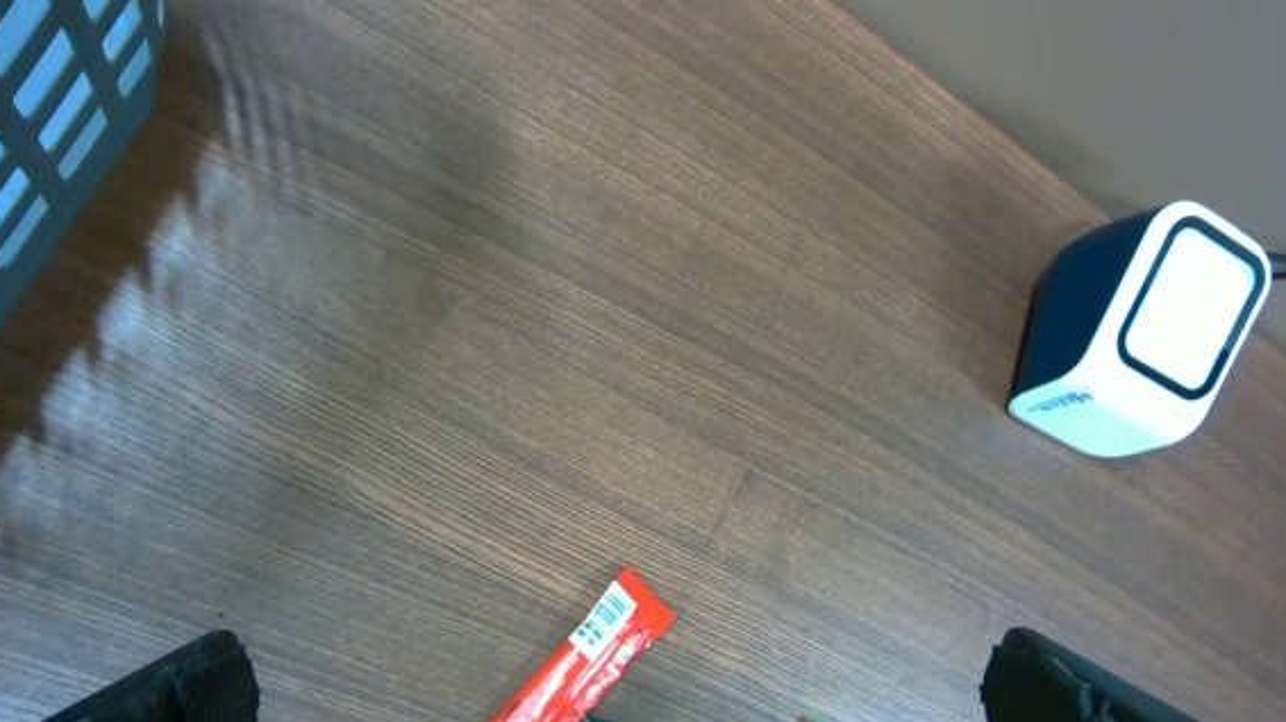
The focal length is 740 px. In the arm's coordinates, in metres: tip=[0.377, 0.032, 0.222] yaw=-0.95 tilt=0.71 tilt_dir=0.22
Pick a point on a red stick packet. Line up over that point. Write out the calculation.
Red stick packet: at (630, 616)
Going straight down, the gripper lands at: (440, 584)
Gap right in the picture ≈ 0.084 m
Gap up in the picture ≈ -0.013 m
Picture right, in the arm's axes = (cos(yaw), sin(yaw)) = (cos(-0.95), sin(-0.95)) = (0.582, -0.813)
Picture up, in the arm's axes = (-sin(yaw), cos(yaw)) = (0.813, 0.582)
Move = gap right × picture right + gap up × picture up = 0.084 × (0.582, -0.813) + (-0.013) × (0.813, 0.582) = (0.038, -0.076) m
Target = tip + move = (0.377, 0.032) + (0.038, -0.076) = (0.415, -0.044) m
Length of the move = √(0.038² + (-0.076)²) = 0.085 m
Lined up already (within 0.02 m)? 0.085 ≥ 0.02, so no
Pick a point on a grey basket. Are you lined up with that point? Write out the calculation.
Grey basket: at (23, 71)
Going straight down, the gripper lands at: (440, 584)
Gap right in the picture ≈ -0.130 m
Gap up in the picture ≈ 0.142 m
Picture right, in the arm's axes = (cos(yaw), sin(yaw)) = (cos(-0.95), sin(-0.95)) = (0.582, -0.813)
Picture up, in the arm's axes = (-sin(yaw), cos(yaw)) = (0.813, 0.582)
Move = gap right × picture right + gap up × picture up = -0.130 × (0.582, -0.813) + 0.142 × (0.813, 0.582) = (0.040, 0.188) m
Target = tip + move = (0.377, 0.032) + (0.040, 0.188) = (0.417, 0.220) m
Length of the move = √(0.040² + 0.188²) = 0.192 m
Lined up (within 0.02 m)? 0.192 ≥ 0.02, so no
